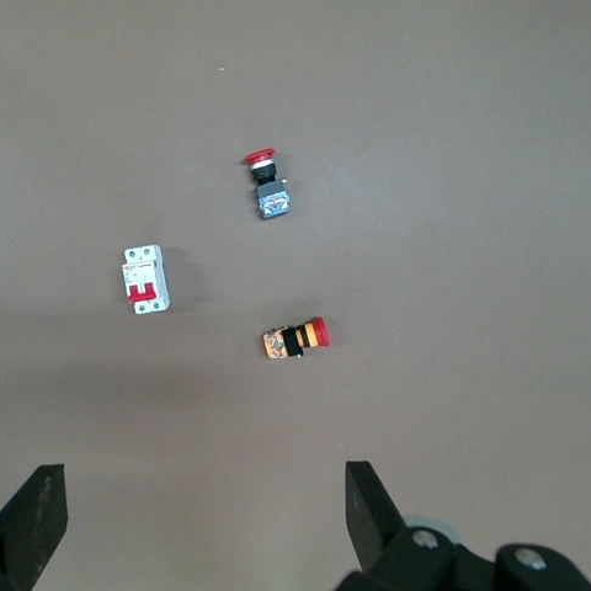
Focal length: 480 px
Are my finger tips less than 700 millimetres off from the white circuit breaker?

Yes.

